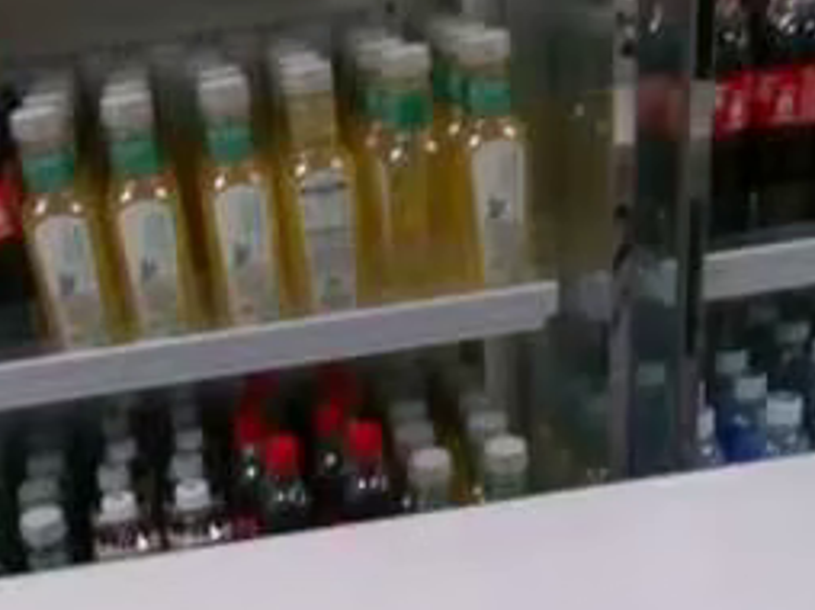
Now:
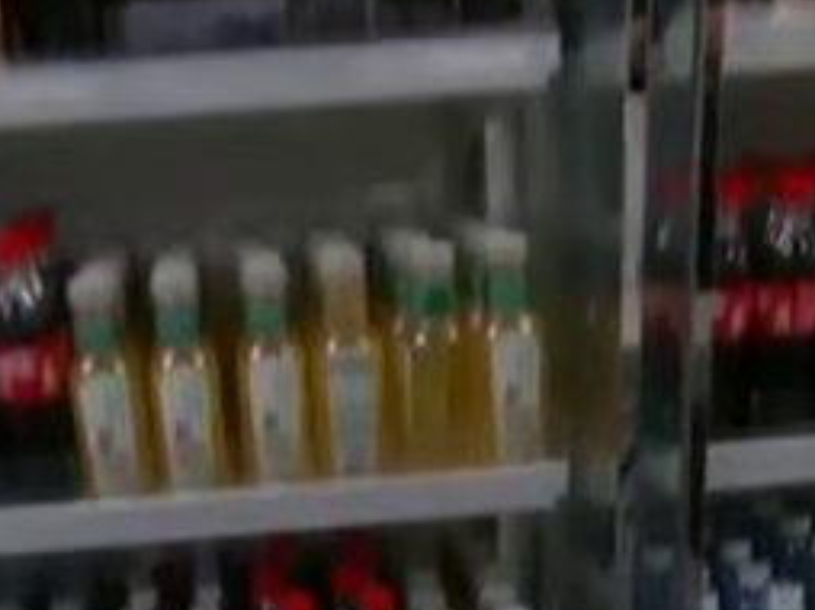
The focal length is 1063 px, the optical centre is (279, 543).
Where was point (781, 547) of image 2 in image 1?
[778, 355]
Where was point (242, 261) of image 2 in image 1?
[198, 77]
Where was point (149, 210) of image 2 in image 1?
[90, 25]
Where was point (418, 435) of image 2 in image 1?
[399, 259]
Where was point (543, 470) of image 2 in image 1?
[532, 290]
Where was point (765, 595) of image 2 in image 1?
[761, 407]
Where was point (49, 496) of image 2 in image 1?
[13, 350]
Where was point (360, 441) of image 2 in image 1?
[338, 269]
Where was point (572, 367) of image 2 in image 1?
[560, 176]
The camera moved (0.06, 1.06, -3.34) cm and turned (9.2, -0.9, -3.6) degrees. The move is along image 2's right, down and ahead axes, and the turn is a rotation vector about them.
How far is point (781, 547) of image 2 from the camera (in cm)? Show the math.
Match in image 1: (778, 355)
Lens distortion: small
Without the rotation = (778, 355) rotated by (-9.2, 0.9, 3.6) degrees = (797, 559)
Shift in x = 797 − 781 = 16 px
Pixels from centre = 797 − 279 = 518 px
Depth = (focal length × move right − pixels from centre × move ahead) ÷ shift = (1063 × 0.06 − 518 × (-3.34)) ÷ 16 = (63.78 − (-1730.12)) ÷ 16 = 1793.9 ÷ 16 = 112.1 cm
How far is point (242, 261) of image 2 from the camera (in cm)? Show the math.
Match in image 1: (198, 77)
Lens distortion: small
Without the rotation = (198, 77) rotated by (-9.2, 0.9, 3.6) degrees = (241, 266)
Shift in y = 266 − 261 = 5 px, too small to triangulate
Depth by eye ≈ 95.1 cm
